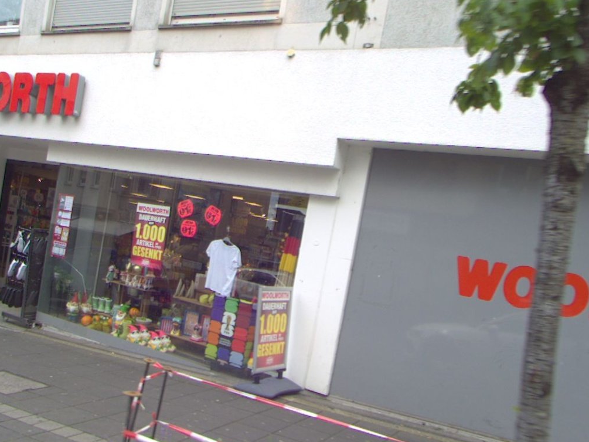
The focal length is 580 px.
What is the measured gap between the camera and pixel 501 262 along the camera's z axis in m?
5.87

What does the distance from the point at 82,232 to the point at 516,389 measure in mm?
6848

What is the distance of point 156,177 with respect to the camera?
316 inches

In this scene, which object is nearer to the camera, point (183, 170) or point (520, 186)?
point (520, 186)

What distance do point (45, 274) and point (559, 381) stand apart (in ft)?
27.5

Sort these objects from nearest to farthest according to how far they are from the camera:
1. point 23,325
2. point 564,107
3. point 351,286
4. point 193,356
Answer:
point 564,107 < point 351,286 < point 193,356 < point 23,325

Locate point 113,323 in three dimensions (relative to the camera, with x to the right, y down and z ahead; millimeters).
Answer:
(-2738, 1484, 8453)

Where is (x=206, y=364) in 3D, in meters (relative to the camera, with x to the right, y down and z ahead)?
(-1.17, 1.81, 7.41)

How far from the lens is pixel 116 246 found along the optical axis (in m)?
10.4

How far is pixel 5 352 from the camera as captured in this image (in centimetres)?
689

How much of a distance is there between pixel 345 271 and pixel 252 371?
59.5 inches

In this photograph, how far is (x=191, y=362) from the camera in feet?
24.5

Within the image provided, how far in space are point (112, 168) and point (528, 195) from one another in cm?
543

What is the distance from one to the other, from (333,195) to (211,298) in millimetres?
2499

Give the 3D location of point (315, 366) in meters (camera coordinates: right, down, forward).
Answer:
(0.24, 1.61, 6.59)

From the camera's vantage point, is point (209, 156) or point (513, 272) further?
point (209, 156)

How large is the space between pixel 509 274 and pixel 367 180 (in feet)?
5.83

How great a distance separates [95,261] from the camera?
9.31 m

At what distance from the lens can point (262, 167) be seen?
280 inches

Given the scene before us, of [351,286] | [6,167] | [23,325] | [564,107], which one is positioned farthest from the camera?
[6,167]

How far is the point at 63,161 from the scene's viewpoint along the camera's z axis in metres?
8.72

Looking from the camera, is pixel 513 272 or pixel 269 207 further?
pixel 269 207

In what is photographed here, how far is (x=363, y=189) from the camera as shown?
6.61 m
